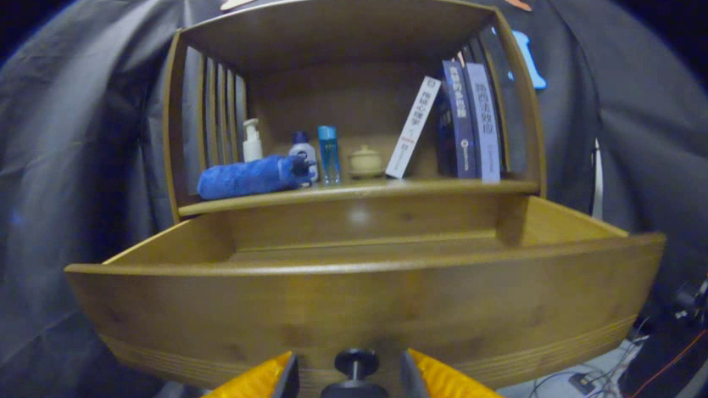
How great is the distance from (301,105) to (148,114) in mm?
499

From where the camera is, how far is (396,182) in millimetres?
456

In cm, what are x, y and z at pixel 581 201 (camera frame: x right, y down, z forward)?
(82.0, -4.4, 76.2)

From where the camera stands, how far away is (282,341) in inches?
5.37

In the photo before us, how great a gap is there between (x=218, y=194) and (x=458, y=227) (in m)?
0.400

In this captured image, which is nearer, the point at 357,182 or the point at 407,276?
the point at 407,276

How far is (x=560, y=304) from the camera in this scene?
12.8 cm

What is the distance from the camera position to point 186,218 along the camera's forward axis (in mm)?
362

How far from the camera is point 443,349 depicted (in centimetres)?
13.4

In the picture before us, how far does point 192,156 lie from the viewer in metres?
0.718

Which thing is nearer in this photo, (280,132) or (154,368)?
(154,368)

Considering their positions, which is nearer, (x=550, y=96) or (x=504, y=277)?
(x=504, y=277)

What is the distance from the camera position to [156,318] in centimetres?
14.1

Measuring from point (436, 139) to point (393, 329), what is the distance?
584 mm

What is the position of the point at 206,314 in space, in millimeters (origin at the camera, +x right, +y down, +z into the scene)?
(-90, 75, 136)

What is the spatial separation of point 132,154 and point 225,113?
1.271 ft

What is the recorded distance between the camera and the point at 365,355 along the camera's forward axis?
13.1 centimetres

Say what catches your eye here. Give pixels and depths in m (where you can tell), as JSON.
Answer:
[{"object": "drawer", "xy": [362, 307], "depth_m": 0.130}, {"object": "white pump bottle", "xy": [252, 140], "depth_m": 0.587}, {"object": "cabinet", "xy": [354, 86], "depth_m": 0.675}, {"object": "rolled blue cloth", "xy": [252, 176], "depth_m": 0.401}, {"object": "small white bottle", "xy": [303, 150]}, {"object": "leaning white book", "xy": [415, 127], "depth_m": 0.507}]
